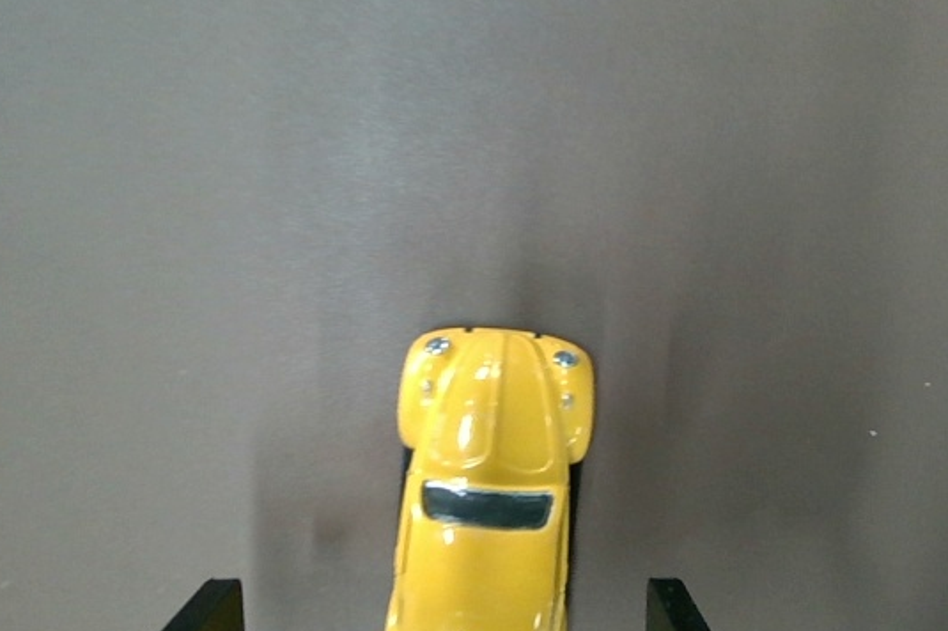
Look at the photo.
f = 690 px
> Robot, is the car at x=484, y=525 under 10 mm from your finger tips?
No
